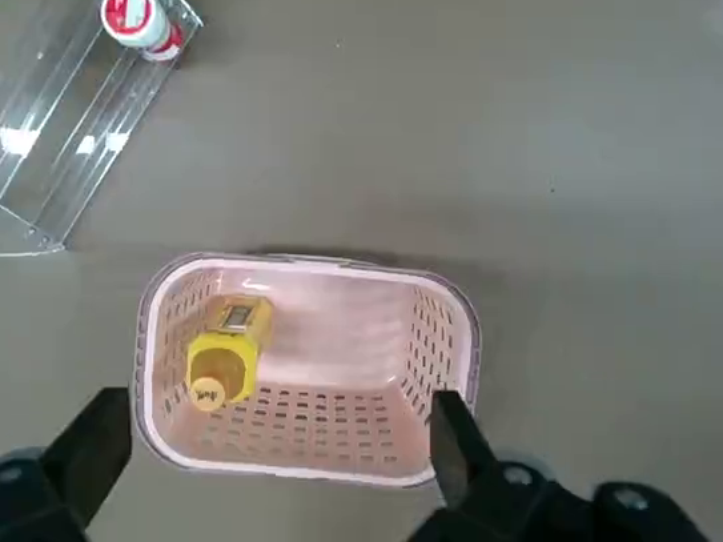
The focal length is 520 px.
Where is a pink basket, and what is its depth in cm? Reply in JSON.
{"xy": [369, 338], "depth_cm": 61.6}
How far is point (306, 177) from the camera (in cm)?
61.1
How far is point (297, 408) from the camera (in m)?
0.559
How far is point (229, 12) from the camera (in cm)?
59.4
